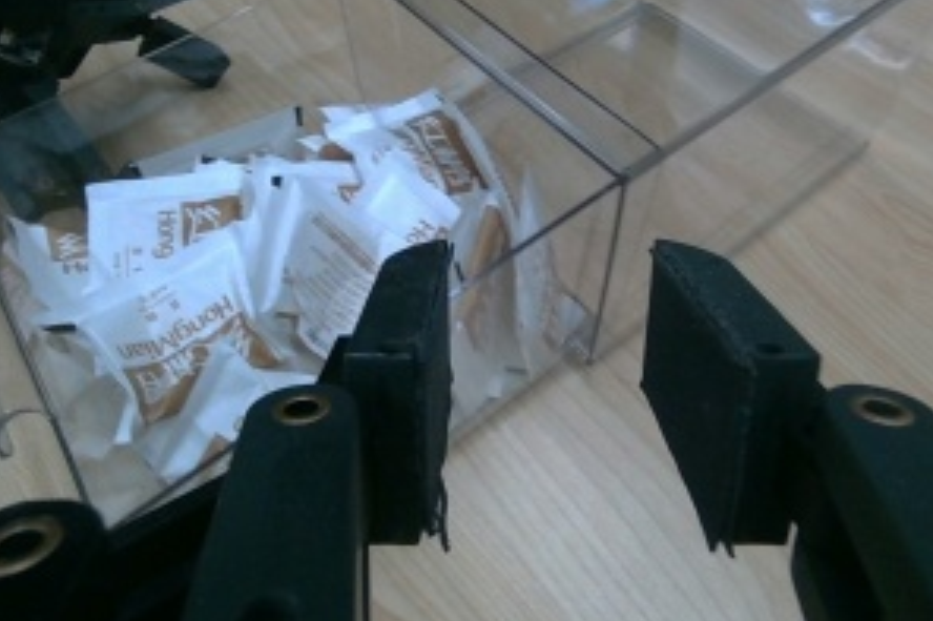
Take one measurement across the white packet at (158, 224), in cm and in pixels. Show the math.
True size ≈ 4.8 cm
Edges: (89, 235), (239, 213)
Size in the image = √((239 − 89)² + (235 − 213)²) = 152 px
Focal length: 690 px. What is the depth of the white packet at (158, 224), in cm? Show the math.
Depth = focal length × true size ÷ size in the image = 690 × 4.8 ÷ 152 = 21.8 cm
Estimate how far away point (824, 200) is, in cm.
31.5
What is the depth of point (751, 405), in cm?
7.3
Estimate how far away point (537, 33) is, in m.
0.368
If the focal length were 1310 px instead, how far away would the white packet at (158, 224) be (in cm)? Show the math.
Depth = focal length × true size ÷ size in the image = 1310 × 4.8 ÷ 152 = 41.4 cm
